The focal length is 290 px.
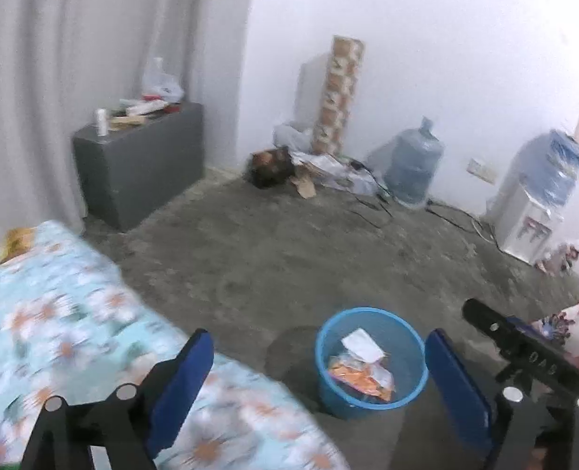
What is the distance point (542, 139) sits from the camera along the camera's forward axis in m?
1.04

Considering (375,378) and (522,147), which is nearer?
(375,378)

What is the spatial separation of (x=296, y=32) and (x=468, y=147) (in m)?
1.15

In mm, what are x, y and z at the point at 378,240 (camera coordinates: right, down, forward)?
(380, 21, 1200)

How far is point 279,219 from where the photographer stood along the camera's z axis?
4.069 ft

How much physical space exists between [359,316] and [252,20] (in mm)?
1290

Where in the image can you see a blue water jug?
[415,161]

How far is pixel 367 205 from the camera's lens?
4.644ft

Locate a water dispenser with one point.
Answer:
(534, 204)

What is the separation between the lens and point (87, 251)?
0.34 m

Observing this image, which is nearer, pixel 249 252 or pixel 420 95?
pixel 249 252

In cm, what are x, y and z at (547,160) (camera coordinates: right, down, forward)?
(127.9, -41.8, 99.3)

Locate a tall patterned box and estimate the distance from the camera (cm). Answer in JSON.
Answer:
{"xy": [339, 94], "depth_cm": 138.3}

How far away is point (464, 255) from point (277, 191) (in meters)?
0.96

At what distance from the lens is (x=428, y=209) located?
148.8 cm

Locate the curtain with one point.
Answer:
[56,58]

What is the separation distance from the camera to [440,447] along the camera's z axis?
0.55m

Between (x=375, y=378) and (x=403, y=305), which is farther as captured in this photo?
(x=403, y=305)

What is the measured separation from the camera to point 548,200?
3.348ft

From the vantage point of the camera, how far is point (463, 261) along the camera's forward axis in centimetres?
116.0

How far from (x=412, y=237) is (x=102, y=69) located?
1.61m
